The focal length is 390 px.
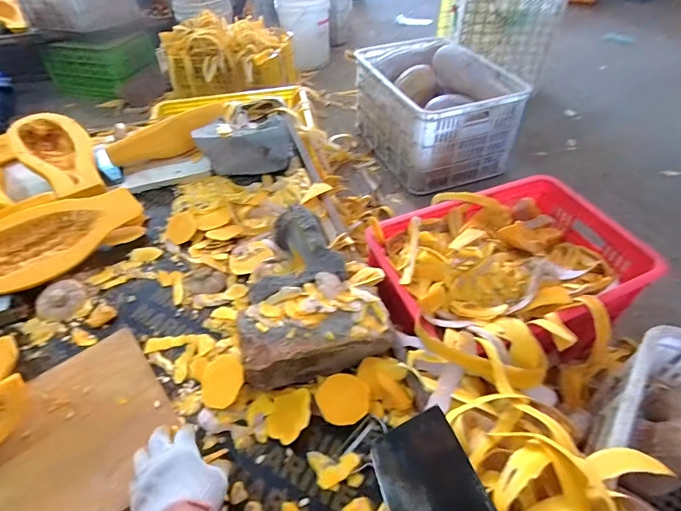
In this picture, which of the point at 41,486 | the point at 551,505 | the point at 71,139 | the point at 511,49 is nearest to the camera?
the point at 551,505

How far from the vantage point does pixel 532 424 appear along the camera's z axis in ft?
1.942

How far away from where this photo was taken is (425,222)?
0.892 metres

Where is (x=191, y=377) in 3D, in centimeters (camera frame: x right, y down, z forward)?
(-24.6, 20.0, 64.0)

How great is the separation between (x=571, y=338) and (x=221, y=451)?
58.2 centimetres

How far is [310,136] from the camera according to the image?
119.1 centimetres

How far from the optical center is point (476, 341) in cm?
67.8

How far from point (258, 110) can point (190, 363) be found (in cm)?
86.7

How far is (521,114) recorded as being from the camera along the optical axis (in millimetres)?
1332

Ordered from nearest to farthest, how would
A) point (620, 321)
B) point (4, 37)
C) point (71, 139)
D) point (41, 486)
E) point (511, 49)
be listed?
point (41, 486) → point (71, 139) → point (620, 321) → point (511, 49) → point (4, 37)

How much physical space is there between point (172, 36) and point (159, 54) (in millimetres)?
113

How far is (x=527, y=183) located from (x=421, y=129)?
0.374 m

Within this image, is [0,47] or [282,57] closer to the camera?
[282,57]

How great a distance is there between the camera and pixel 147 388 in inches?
23.82

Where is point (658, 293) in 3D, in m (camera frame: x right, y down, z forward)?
(0.977, 0.116, 1.229)

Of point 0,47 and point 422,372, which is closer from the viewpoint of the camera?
point 422,372

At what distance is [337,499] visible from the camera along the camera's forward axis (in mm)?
526

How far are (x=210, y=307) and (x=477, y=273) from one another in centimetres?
52.6

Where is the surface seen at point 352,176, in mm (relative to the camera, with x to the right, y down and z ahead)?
(46, -310, 1548)

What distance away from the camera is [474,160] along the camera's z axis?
1434mm

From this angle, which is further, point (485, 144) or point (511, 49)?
point (511, 49)

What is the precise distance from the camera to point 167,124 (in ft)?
3.300

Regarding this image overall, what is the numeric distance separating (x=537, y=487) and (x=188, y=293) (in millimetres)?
640
